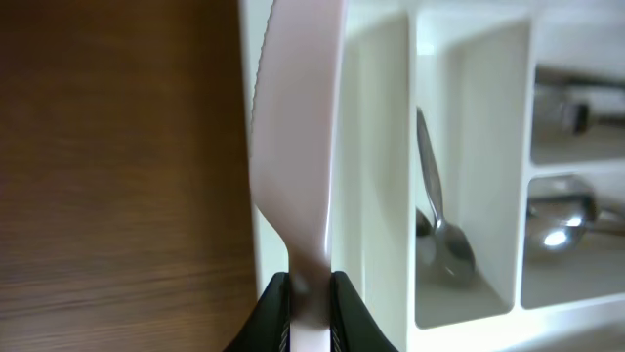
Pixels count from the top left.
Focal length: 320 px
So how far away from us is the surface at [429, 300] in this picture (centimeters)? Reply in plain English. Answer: It's 22.1 centimeters away.
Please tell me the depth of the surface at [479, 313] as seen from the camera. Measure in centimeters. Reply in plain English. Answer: About 21.3 centimeters from the camera.
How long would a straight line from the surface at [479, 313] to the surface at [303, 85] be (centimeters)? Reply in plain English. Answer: About 21.2 centimeters, straight-line.
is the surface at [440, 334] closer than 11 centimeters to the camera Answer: No.
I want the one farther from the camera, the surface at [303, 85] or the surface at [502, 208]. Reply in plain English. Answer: Farther: the surface at [502, 208]
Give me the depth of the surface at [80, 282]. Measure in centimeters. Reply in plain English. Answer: Depth: 19.6 centimeters.
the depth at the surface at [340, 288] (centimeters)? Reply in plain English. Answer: Close to 7.9 centimeters.
